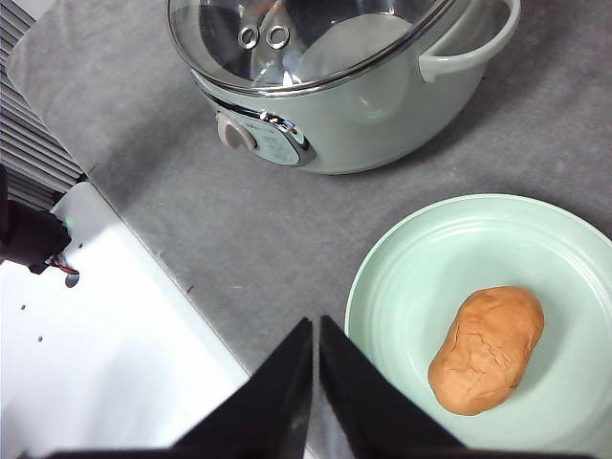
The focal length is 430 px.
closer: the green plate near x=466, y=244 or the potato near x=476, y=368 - the potato
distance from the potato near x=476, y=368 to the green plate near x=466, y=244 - 10.6 cm
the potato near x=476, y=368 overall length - 9.0 cm
